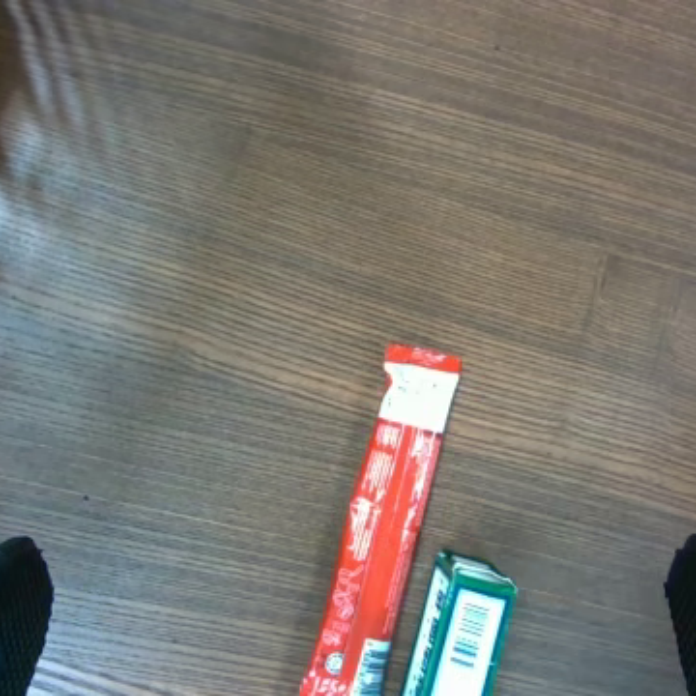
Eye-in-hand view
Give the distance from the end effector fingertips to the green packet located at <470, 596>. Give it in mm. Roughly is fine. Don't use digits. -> One hundred forty-five millimetres
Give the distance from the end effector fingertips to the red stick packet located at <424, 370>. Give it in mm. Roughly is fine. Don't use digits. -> One hundred sixty-two millimetres
